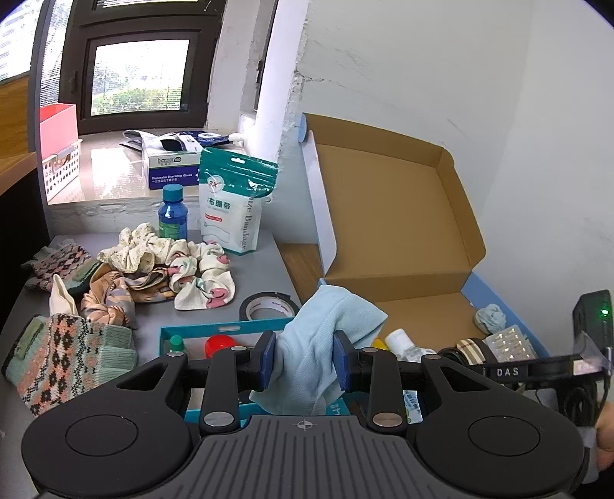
Answer this for the image: the teal tray at x=230, y=332 closer to the camera than the light-blue cloth at x=322, y=342? (yes/no)
No
What's the depth to the open cardboard box at x=388, y=215? I need it in centimetres. Number only.
45.4
Distance of the surface at x=338, y=218 from the lens? I need it in centimetres. Number only.
41.5
Can you tell me which is farther away, the surface at x=511, y=359 or the surface at x=357, y=322?
surface at x=511, y=359
At what distance from the camera does the surface at x=546, y=277 appear? I need it in centimetres. Number only.
50.5
